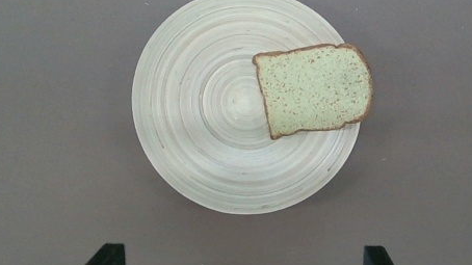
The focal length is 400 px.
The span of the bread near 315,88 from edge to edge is 139 millimeters.
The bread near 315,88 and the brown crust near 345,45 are 66 millimeters apart.
